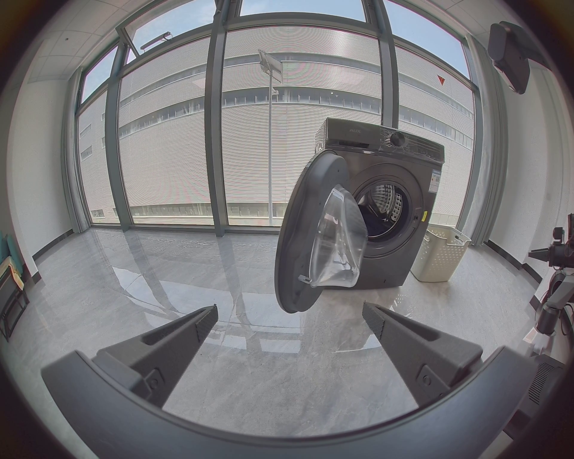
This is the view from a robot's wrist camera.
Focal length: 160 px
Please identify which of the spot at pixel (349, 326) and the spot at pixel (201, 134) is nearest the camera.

the spot at pixel (349, 326)

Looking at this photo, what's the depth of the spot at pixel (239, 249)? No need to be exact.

about 121 cm

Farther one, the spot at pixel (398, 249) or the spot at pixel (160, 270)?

the spot at pixel (160, 270)

